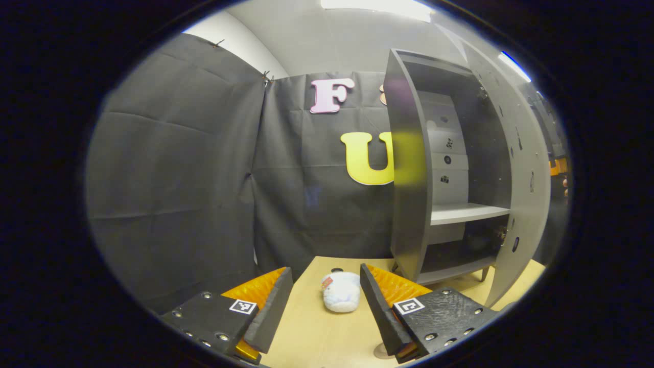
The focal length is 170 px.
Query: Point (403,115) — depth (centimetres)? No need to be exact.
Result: I'd say 44 centimetres.
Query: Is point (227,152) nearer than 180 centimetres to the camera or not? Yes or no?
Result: Yes
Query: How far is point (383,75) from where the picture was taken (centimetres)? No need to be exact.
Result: The depth is 88 centimetres.
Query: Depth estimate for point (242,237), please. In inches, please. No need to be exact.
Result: Close to 31 inches.
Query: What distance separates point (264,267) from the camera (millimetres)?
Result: Somewhere near 963 millimetres.
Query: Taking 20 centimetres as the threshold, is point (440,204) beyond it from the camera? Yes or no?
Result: Yes
